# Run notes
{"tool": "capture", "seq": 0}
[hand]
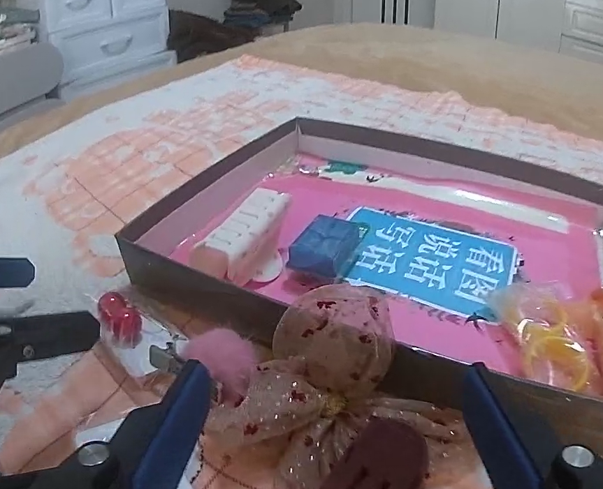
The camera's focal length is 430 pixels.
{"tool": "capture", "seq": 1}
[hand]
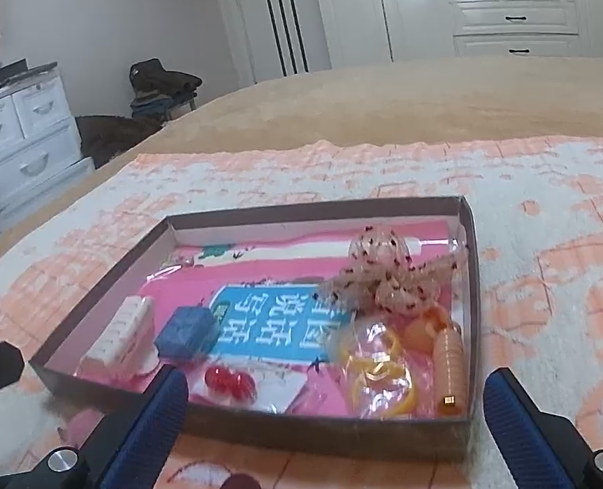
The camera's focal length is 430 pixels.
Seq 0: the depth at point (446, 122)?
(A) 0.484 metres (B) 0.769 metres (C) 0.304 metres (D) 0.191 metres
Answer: A
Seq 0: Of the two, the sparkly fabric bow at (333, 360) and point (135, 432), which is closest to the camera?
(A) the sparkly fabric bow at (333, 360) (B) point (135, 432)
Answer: B
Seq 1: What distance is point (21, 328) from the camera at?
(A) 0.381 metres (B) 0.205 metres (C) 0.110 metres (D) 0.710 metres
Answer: A
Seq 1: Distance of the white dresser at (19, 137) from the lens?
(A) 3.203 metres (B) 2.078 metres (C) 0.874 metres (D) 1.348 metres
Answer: D
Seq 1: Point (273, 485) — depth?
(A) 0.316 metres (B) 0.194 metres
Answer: B
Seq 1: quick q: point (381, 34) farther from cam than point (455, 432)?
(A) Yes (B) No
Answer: A
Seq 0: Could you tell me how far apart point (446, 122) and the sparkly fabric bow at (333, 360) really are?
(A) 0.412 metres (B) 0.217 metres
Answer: A
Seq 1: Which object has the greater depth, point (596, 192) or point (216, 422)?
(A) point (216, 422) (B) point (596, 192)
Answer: B
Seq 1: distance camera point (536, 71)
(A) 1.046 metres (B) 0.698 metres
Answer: A
